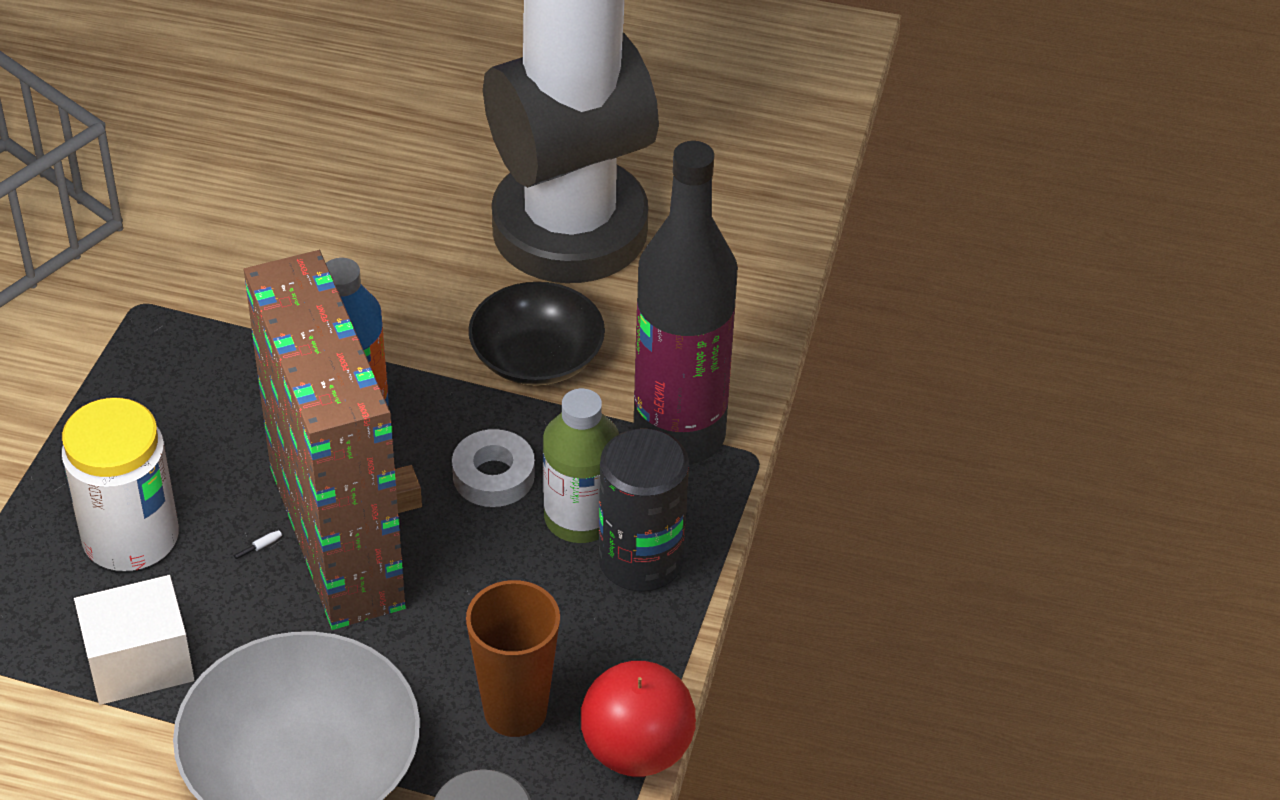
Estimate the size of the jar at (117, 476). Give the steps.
Physical size ≈ 13.9 cm
Edge pixels: (102, 399), (136, 569)
Apparent size = √((136 - 102)² + (569 - 399)²) = 173 px
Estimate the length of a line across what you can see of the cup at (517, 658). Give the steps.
Physical size ≈ 5.6 cm
Edge pixels: (473, 658), (553, 658)
Apparent size = 553 - 473 = 80 px
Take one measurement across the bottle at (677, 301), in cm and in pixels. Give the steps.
Physical size ≈ 7.4 cm
Edge pixels: (637, 300), (734, 304)
Apparent size = √((734 - 637)² + (304 - 300)²) = 97 px
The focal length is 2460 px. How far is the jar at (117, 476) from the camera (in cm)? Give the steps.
Depth = focal length · physical size / apparent size = 2460 · 13.9 / 173 = 197.7 cm
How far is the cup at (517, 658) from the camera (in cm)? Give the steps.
Depth = focal length · physical size / apparent size = 2460 · 5.6 / 80 = 172.2 cm
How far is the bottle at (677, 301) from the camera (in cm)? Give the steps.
Depth = focal length · physical size / apparent size = 2460 · 7.4 / 97 = 187.7 cm
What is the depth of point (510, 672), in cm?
173.2
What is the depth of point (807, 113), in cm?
228.2
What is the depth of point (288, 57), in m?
2.319
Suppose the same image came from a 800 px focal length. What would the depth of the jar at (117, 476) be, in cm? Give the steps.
Depth = focal length · physical size / apparent size = 800 · 13.9 / 173 = 64.3 cm
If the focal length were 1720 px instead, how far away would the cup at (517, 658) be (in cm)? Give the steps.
Depth = focal length · physical size / apparent size = 1720 · 5.6 / 80 = 120.4 cm
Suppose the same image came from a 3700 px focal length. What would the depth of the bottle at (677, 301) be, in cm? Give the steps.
Depth = focal length · physical size / apparent size = 3700 · 7.4 / 97 = 282.3 cm
